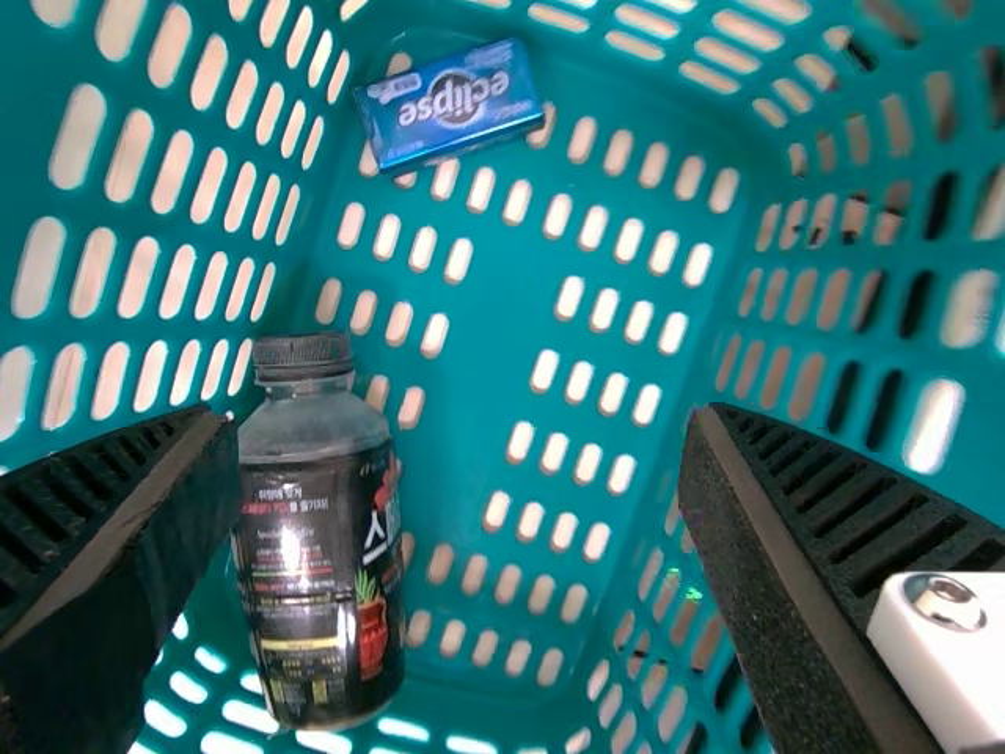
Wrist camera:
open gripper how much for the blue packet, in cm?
3.9 cm
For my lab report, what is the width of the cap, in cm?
roughly 1.8 cm
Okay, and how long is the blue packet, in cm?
It measures roughly 7.3 cm.
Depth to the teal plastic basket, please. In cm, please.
About 28.7 cm.
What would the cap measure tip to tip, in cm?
3.9 cm.
